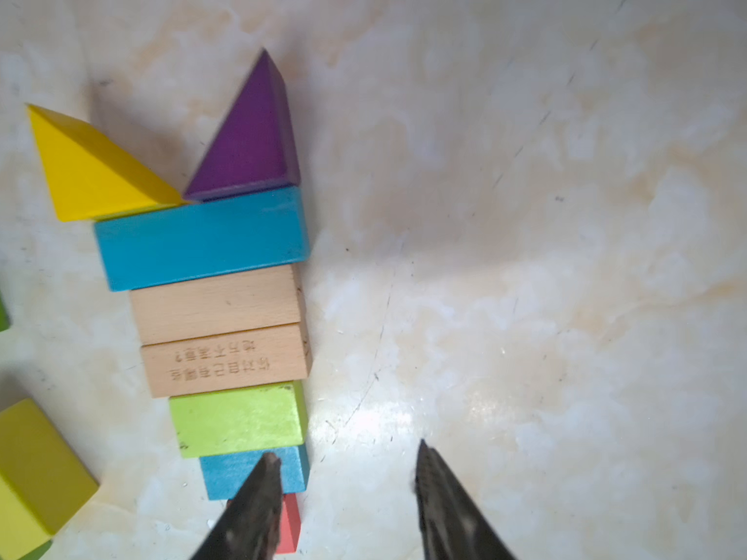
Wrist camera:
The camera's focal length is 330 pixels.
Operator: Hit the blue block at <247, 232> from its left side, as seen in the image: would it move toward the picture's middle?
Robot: yes
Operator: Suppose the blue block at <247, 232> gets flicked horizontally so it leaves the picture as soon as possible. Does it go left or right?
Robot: left
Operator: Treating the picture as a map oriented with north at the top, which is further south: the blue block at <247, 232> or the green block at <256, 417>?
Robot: the green block
